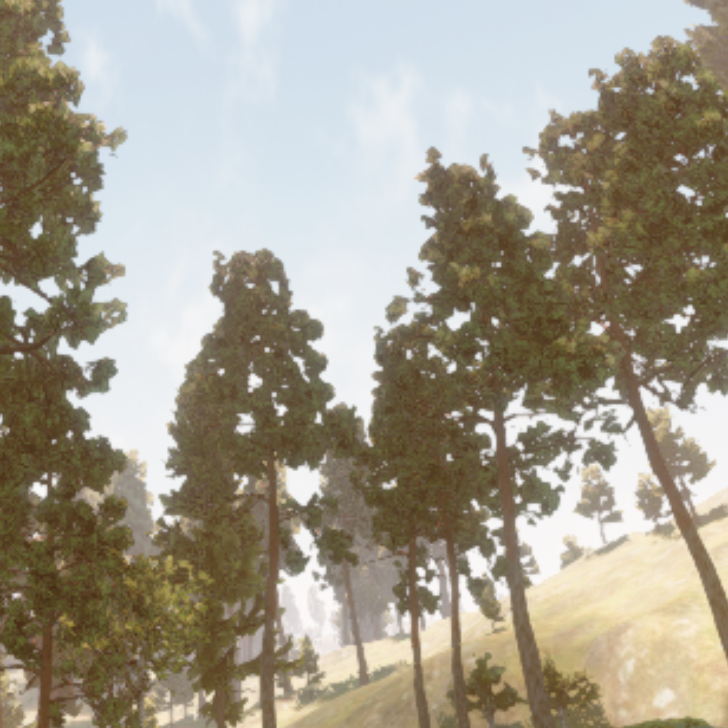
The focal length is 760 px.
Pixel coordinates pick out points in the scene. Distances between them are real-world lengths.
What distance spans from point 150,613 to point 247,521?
2022 centimetres

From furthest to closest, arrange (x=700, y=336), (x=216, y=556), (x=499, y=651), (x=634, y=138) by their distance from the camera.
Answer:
(x=499, y=651)
(x=216, y=556)
(x=634, y=138)
(x=700, y=336)

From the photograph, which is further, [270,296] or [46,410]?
[270,296]

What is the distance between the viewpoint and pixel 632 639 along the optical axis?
162ft

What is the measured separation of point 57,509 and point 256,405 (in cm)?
1231

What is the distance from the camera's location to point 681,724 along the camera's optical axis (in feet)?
100

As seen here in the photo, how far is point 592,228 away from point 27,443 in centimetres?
3548

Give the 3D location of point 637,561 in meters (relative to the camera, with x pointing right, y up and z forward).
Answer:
(22.97, -16.96, 69.62)

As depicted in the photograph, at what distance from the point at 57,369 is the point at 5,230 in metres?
7.81

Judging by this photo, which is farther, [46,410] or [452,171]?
[452,171]

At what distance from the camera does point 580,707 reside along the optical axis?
47.6m

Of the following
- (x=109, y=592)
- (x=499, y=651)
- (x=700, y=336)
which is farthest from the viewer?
(x=499, y=651)

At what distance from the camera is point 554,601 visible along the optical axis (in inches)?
2767

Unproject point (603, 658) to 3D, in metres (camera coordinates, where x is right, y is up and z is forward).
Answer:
(14.45, -18.22, 49.93)

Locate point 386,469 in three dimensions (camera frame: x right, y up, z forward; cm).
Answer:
(105, -639, 4712)

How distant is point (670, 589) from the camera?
57.4m

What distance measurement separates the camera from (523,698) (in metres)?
50.4

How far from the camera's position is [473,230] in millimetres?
40049

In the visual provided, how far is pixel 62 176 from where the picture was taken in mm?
40538

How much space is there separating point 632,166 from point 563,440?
16252 millimetres

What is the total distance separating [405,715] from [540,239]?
34321mm

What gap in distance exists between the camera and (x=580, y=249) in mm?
53029

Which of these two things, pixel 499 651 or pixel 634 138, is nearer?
pixel 634 138
